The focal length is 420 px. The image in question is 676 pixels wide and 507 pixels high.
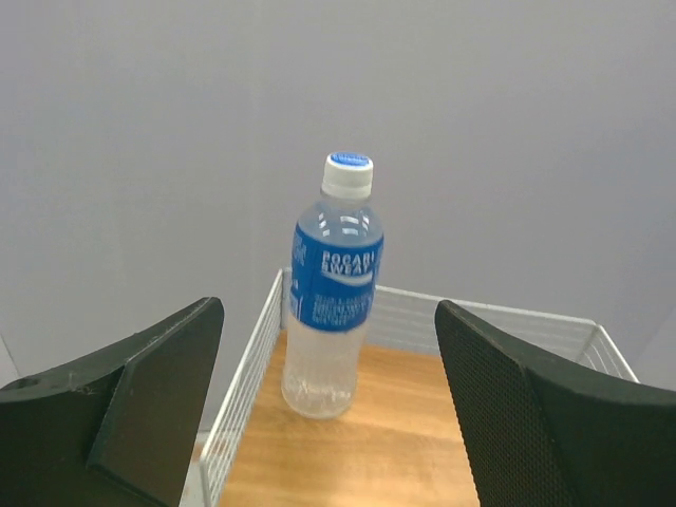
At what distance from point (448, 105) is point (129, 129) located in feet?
1.290

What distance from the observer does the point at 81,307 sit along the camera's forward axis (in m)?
0.621

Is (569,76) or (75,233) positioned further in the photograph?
(75,233)

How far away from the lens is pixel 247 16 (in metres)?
0.452

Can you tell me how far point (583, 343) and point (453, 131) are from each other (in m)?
0.300

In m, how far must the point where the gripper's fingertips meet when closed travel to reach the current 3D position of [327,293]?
0.125

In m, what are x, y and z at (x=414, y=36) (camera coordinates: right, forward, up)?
(0.097, 0.472, 0.254)

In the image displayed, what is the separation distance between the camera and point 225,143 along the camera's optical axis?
1.710ft

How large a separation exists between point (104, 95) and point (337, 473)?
0.469m

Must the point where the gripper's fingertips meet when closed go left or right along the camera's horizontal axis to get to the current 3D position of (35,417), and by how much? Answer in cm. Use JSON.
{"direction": "left", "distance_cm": 4.1}

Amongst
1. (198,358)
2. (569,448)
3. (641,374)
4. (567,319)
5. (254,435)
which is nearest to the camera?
(569,448)

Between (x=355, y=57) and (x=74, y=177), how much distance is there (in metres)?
0.378

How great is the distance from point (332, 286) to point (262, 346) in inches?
4.66

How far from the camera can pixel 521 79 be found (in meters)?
0.506

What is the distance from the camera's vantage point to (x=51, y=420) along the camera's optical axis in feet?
0.205

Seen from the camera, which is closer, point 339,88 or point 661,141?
point 339,88

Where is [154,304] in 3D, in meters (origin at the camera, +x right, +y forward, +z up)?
(-0.269, 0.635, -0.073)

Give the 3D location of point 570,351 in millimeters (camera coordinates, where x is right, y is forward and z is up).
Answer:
(224, 381, -87)

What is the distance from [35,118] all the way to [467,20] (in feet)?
1.678

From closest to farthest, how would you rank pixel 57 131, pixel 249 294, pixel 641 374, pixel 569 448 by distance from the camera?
pixel 569 448, pixel 57 131, pixel 249 294, pixel 641 374

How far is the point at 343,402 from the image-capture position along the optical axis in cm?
34.1

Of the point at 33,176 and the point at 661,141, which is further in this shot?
the point at 661,141

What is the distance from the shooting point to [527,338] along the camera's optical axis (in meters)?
0.393

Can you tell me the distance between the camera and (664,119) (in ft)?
1.816

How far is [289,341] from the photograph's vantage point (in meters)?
0.320

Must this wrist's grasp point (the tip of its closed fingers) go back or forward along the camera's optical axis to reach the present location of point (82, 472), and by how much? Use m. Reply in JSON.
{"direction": "back", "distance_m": 0.078}

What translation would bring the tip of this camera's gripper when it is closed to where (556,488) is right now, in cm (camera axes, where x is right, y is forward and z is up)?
(4.0, -7.9, -2.2)
